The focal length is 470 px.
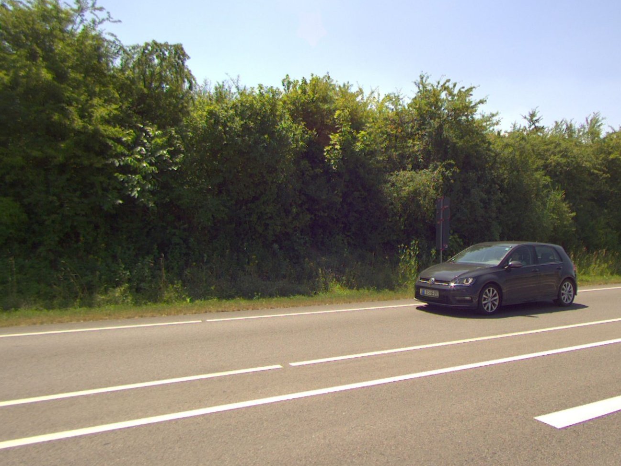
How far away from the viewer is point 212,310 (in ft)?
30.1

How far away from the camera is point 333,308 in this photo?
369 inches

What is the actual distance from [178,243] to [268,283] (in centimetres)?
303

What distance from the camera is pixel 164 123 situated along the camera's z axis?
14769 mm

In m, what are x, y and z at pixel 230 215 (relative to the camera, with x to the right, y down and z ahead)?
(-2.40, -0.50, 14.48)

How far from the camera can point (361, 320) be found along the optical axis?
8149 mm

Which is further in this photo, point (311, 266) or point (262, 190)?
point (262, 190)

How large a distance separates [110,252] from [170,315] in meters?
5.02

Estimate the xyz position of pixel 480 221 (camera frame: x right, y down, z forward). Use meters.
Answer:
(6.85, -0.46, 18.54)

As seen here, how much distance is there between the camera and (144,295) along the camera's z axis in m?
11.3

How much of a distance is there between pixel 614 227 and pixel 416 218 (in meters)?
13.9

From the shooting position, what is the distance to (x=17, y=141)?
1238 cm

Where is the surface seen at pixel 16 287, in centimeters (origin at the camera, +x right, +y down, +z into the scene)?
(-633, 113, 1074)

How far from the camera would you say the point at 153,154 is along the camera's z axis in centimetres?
1292

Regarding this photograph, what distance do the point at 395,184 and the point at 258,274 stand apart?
658 centimetres

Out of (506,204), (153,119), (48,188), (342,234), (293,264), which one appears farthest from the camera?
(506,204)

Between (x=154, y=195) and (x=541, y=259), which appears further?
(x=154, y=195)

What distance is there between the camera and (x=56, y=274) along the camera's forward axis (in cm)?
1160

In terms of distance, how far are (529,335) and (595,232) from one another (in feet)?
61.1

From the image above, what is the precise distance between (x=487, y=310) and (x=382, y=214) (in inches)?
323

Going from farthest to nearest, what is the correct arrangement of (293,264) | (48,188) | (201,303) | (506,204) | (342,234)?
(506,204) → (342,234) → (293,264) → (48,188) → (201,303)

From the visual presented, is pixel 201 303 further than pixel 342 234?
No

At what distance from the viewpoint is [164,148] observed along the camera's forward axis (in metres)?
13.4
